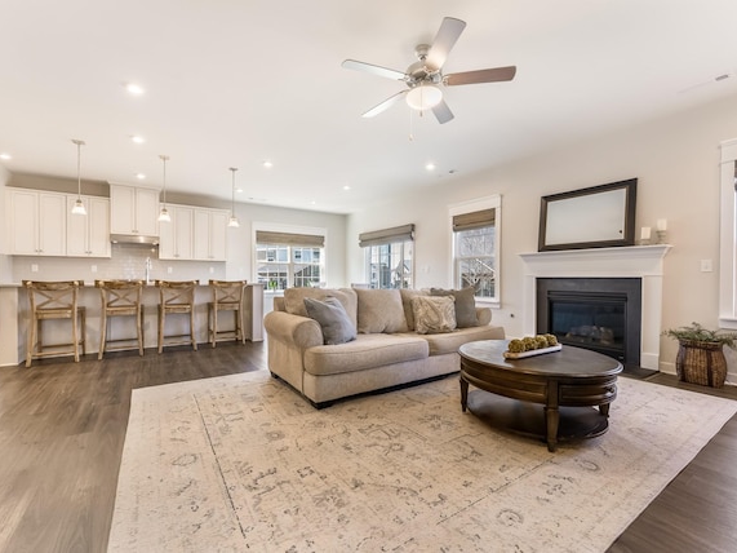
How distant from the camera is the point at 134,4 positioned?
2.12 meters

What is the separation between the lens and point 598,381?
209 cm

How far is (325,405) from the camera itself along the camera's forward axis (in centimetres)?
271

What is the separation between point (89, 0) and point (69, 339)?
4.04 m

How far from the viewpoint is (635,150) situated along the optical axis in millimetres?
3918

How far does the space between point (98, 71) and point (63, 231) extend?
419 cm

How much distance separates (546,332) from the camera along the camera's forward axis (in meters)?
4.61

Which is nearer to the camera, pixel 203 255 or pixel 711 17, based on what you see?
pixel 711 17

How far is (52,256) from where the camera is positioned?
5762 mm

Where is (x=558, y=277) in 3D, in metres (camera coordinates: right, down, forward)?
(2.42, 0.01, 4.49)

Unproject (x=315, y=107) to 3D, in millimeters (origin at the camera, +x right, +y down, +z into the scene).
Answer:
(-517, -1648, 3439)

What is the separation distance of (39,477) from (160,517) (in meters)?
0.85

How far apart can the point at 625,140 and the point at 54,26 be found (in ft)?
17.2

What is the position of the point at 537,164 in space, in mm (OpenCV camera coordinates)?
(2314, -1526, 4821)

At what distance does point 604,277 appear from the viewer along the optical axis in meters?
4.06

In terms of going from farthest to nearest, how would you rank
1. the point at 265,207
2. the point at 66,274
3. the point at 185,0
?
the point at 265,207 > the point at 66,274 > the point at 185,0

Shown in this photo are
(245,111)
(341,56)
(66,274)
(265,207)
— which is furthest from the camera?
(265,207)

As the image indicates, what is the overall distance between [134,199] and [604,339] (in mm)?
7477

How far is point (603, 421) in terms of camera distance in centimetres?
236

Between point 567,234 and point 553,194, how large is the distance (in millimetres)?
579

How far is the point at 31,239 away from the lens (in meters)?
5.52

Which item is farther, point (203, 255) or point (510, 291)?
point (203, 255)

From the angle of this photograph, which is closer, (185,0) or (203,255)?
(185,0)
